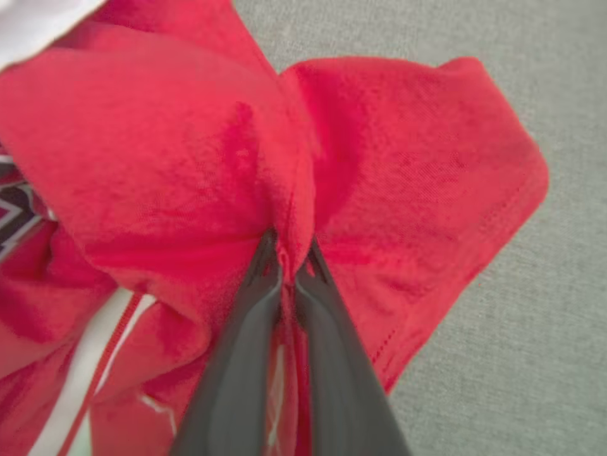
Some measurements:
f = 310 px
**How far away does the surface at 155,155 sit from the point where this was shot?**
9 centimetres

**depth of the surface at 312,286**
8 centimetres

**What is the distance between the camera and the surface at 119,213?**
9 centimetres

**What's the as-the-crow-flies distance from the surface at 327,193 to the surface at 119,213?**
7 centimetres

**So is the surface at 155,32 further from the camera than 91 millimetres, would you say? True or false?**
true

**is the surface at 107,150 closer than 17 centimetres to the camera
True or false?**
true

